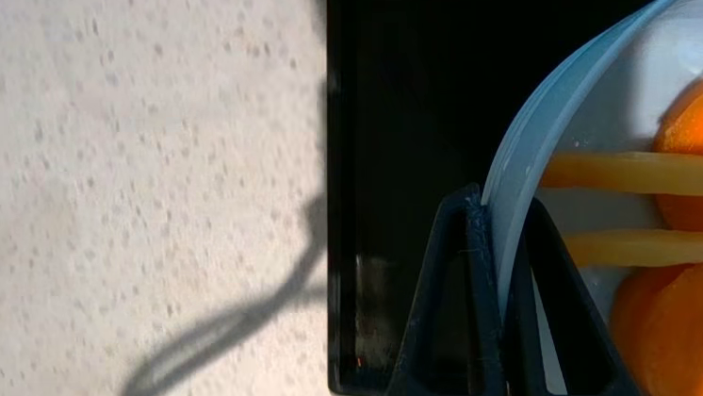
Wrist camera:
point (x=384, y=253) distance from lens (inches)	8.2
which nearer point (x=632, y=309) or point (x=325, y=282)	point (x=632, y=309)
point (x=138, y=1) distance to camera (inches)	8.6
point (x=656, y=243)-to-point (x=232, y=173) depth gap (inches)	3.5
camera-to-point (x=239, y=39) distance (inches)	8.4
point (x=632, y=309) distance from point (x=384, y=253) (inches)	3.4
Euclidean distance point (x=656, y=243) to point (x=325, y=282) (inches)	4.8
